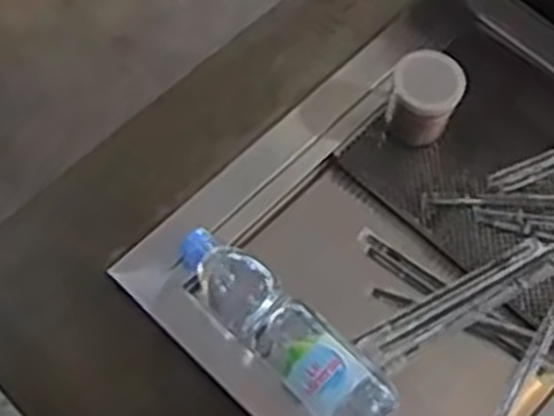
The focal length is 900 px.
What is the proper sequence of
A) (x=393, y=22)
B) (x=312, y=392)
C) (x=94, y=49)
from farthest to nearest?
(x=94, y=49) > (x=393, y=22) > (x=312, y=392)

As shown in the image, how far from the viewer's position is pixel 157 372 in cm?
84.4

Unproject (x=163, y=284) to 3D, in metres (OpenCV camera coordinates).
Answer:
(-0.110, 0.074, 0.869)

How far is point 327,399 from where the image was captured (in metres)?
0.781

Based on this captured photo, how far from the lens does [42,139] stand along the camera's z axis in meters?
2.106

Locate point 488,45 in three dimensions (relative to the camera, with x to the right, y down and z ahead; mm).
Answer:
(235, -181, 1007)

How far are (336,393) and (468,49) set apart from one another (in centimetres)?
43.2

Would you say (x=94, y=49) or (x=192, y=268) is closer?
(x=192, y=268)

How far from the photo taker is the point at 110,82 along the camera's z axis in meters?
2.148

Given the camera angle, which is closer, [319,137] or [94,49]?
[319,137]

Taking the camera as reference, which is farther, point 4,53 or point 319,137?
point 4,53

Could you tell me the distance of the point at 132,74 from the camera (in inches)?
84.80

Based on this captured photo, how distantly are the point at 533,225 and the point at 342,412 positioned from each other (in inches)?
11.04

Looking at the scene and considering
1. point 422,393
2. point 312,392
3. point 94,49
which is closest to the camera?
point 312,392

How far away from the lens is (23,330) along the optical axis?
33.73 inches

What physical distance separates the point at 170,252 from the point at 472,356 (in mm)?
308

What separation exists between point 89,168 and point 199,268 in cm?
16.9

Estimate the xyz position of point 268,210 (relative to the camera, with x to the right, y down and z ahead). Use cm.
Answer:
(-0.9, 0.3, 90.9)

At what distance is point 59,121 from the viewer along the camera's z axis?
2122 mm

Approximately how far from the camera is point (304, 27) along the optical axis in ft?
3.295

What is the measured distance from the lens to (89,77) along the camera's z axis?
7.066 ft

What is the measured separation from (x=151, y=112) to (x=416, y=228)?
0.982 ft

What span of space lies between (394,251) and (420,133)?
0.399 feet
